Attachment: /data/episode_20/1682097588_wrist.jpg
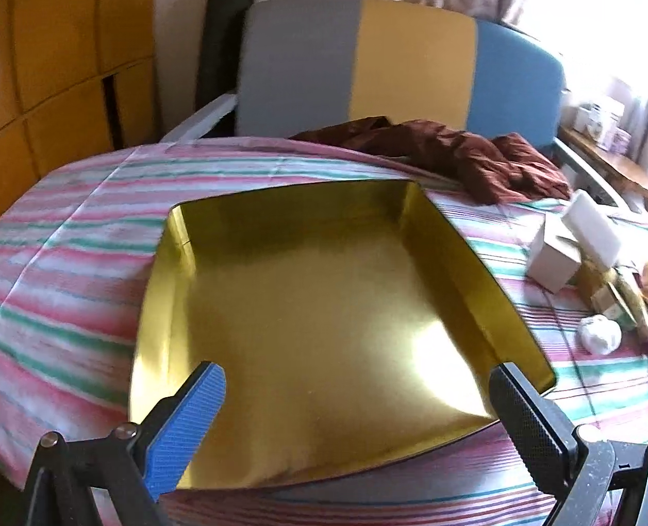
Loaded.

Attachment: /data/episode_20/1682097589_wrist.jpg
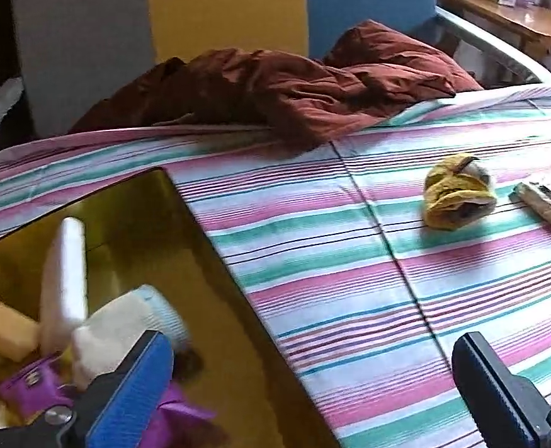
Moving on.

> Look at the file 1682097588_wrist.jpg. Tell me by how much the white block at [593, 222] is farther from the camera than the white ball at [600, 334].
Just about 7 cm.
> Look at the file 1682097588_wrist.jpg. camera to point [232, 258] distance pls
It's 32 cm away.
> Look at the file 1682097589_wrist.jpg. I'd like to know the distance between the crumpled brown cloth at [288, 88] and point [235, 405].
The distance is about 30 cm.
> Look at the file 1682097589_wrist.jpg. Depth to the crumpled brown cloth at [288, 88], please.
Maybe 38 cm.
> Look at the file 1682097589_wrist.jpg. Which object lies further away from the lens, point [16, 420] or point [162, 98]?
Point [162, 98] sits farther back.
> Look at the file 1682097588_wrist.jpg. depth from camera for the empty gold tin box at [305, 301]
About 28 cm.
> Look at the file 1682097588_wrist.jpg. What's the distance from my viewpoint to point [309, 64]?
84 cm from the camera.
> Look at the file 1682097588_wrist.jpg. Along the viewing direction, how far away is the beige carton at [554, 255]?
Somewhere near 28 cm.
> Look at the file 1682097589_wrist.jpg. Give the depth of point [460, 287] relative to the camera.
It's 26 cm away.
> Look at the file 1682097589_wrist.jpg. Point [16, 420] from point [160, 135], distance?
About 34 cm, straight-line.
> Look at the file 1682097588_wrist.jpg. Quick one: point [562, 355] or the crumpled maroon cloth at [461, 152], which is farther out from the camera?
It's the crumpled maroon cloth at [461, 152].
